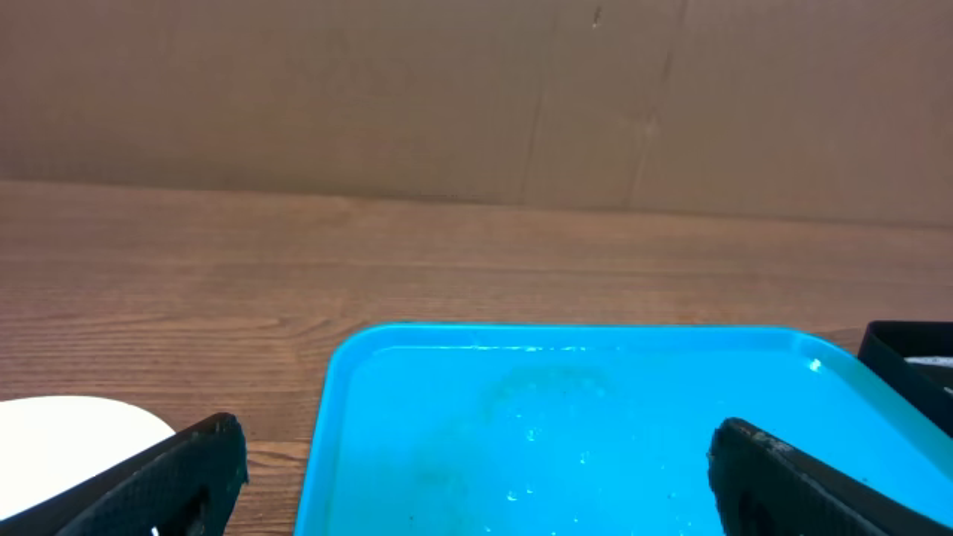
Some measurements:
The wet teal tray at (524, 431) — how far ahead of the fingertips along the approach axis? 6.3 in.
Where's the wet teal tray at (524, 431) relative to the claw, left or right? Right.
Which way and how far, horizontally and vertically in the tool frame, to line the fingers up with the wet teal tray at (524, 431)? Right by 1.2 in, then down by 6.1 in.
